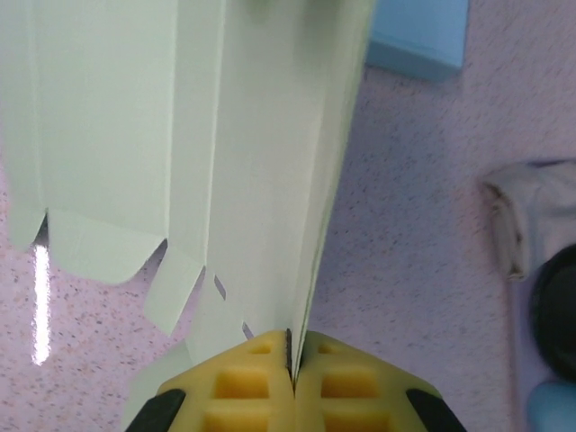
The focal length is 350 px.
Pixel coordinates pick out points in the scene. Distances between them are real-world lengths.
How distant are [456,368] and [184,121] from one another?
0.35 m

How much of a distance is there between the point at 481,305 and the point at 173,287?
316 millimetres

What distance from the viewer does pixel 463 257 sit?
1.179 feet

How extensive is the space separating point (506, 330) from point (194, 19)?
1.331 ft

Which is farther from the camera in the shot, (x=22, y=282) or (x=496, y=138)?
(x=496, y=138)

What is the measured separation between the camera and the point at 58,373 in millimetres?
269

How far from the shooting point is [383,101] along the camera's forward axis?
0.34 metres

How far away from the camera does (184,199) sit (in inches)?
7.51

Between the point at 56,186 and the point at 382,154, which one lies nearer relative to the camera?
the point at 56,186

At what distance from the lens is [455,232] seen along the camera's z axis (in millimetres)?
357

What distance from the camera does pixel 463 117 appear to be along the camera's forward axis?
36.0 cm

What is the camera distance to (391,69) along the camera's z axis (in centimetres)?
33.5

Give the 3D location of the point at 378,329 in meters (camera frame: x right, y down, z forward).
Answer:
(0.085, 0.105, 0.336)

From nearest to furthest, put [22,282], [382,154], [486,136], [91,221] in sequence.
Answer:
1. [91,221]
2. [22,282]
3. [382,154]
4. [486,136]

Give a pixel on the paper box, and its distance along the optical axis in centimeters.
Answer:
(180, 135), 18.4 centimeters

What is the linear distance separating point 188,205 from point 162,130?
0.04 meters

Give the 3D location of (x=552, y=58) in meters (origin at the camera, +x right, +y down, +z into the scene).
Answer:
(0.293, -0.179, 0.389)

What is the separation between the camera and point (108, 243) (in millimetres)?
209
